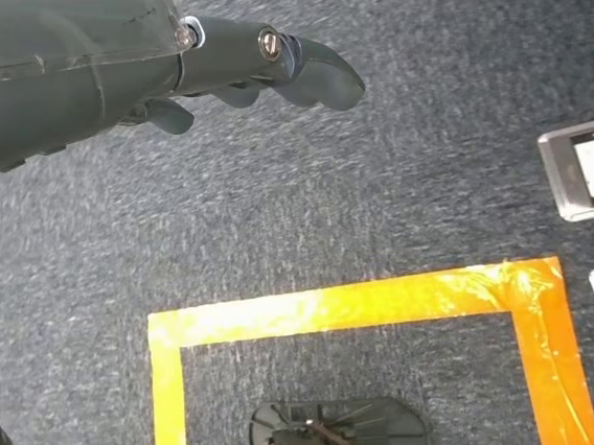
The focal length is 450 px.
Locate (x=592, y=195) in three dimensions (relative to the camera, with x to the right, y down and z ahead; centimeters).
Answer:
(35.6, -3.2, 59.5)

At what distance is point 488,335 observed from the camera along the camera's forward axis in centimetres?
60.3

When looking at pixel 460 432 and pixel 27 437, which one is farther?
pixel 27 437

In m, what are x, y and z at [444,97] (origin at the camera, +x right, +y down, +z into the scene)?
(0.209, -0.179, 0.679)

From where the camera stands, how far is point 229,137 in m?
0.777

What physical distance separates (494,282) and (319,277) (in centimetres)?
23.0

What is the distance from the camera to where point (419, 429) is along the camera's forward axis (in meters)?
0.597

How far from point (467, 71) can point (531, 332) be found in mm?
365

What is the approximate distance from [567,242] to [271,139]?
0.437 m

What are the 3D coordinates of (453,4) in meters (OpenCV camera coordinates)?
(0.229, -0.324, 0.704)

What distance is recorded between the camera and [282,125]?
0.748 metres

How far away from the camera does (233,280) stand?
72.4cm

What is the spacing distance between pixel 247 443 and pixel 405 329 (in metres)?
0.294

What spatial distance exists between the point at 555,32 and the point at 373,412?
56.7 cm

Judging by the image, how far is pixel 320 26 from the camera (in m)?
0.760

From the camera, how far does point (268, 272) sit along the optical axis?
0.708 m

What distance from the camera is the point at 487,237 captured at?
62.6 centimetres

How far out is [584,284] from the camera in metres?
0.586

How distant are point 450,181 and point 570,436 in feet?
1.106

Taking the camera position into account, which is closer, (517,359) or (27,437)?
(517,359)
